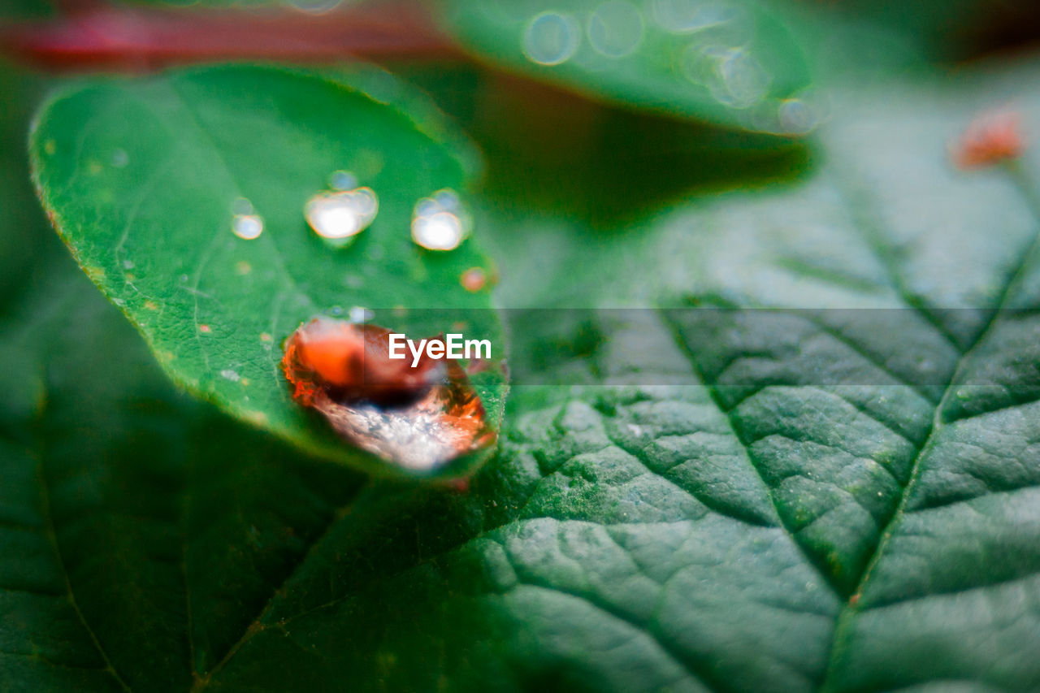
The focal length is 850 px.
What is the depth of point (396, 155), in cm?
4.5
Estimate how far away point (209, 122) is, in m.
0.04
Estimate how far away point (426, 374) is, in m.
0.04
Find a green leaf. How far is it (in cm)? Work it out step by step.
Pixel: (279, 279)
Edge pixels: (34, 137), (496, 321)
Size in the image = √((496 - 34)² + (321 - 137)²) = 497 px
Actual size ≈ 2.3 cm
Distance from the camera = focal length × actual size / size in the image = 850 × 2.3 / 497 = 3.9 cm
